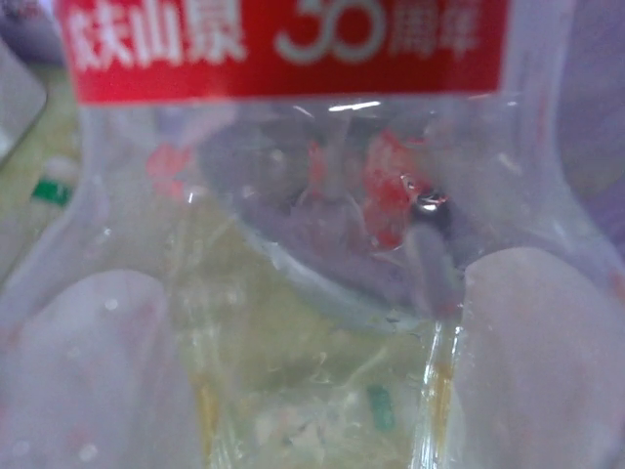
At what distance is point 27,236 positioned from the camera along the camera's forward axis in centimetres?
45.2

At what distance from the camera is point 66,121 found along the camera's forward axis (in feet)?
1.670

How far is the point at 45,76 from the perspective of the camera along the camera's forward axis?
0.536 m

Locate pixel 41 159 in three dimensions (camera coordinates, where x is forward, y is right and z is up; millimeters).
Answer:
(490, -356, 98)

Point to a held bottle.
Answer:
(293, 59)

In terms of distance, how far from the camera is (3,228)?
45.7cm

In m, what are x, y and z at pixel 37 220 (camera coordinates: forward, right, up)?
(0.460, -0.339, 0.018)

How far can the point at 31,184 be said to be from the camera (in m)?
0.477

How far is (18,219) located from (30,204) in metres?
0.022

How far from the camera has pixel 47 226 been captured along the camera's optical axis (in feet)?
1.498

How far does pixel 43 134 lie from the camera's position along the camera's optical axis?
0.502 metres

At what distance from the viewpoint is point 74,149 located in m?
0.495
